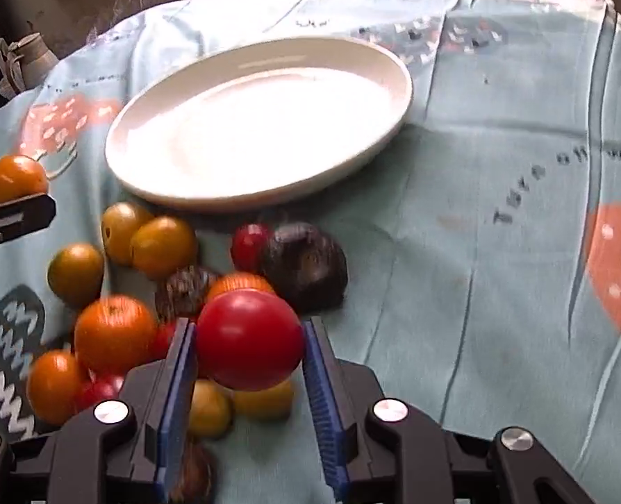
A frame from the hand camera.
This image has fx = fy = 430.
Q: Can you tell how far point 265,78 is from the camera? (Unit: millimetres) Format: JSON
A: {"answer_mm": 398}
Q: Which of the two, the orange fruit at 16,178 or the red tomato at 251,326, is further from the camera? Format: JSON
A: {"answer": "orange fruit"}
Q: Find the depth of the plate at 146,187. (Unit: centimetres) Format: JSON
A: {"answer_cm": 26.0}
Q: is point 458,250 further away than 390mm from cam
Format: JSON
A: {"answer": false}
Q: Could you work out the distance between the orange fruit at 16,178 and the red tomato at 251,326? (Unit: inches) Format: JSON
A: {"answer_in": 6.2}
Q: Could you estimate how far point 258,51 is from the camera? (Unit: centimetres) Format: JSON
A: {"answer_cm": 40.7}
